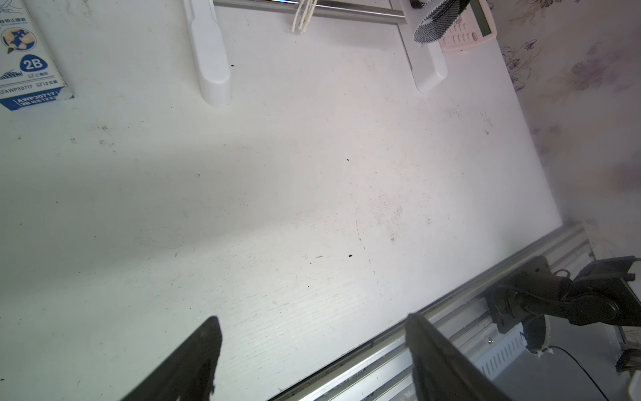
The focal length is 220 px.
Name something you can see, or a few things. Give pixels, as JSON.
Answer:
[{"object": "pencil box", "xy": [30, 55]}]

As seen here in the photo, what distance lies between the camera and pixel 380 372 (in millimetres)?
296

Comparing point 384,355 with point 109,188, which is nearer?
point 109,188

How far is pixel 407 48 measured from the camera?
1.354 feet

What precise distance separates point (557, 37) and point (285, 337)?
33.68 inches

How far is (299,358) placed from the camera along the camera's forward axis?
0.26 metres

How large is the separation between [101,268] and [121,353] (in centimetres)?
7.6

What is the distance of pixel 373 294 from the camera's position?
311 millimetres

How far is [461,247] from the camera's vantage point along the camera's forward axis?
389 mm

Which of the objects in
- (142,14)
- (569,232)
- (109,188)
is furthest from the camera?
(569,232)

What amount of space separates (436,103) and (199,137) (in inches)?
16.39

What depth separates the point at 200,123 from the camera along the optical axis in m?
0.26

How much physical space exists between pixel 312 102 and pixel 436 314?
1.160 ft

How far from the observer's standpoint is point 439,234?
374mm

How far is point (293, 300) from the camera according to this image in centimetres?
27.0

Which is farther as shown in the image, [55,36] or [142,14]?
[142,14]

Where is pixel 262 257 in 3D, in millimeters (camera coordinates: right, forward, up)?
(-64, 265, -65)

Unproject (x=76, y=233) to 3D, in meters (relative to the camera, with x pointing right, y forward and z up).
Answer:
(-0.223, 0.208, -0.031)
